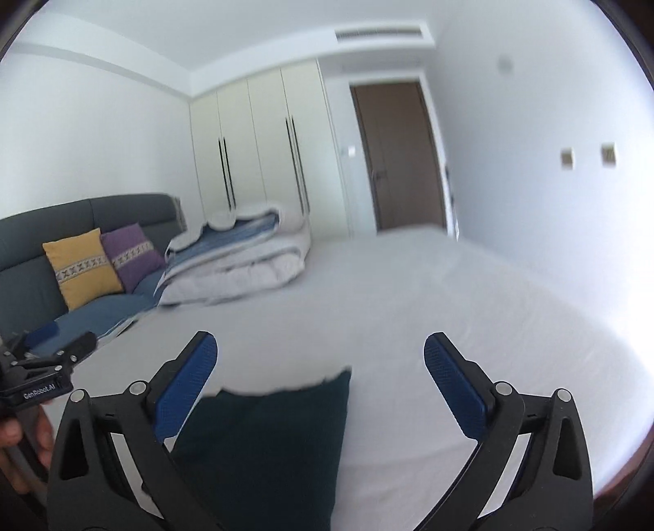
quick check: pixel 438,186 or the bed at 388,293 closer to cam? Looking at pixel 438,186 and the bed at 388,293, the camera sits closer to the bed at 388,293.
